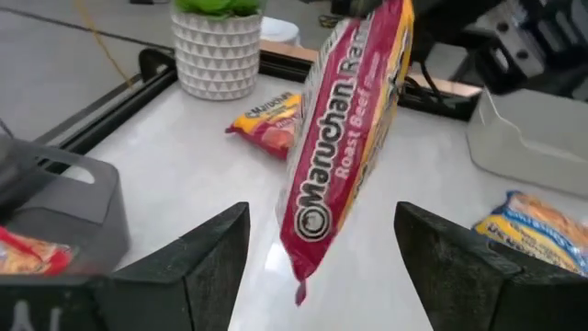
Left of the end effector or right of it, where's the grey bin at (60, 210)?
Left
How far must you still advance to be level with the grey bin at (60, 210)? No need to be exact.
16 cm
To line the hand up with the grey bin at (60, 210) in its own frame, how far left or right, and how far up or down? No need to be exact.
25 cm left, 8 cm down
